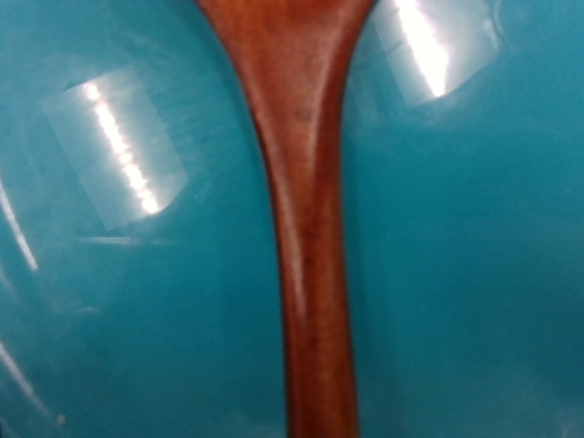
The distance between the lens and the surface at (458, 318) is 8 centimeters.
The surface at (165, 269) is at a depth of 8 centimeters.
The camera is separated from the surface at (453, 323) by 8 centimeters.
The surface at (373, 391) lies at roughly 8 centimeters from the camera.
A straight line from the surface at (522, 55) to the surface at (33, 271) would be 7 centimeters long.
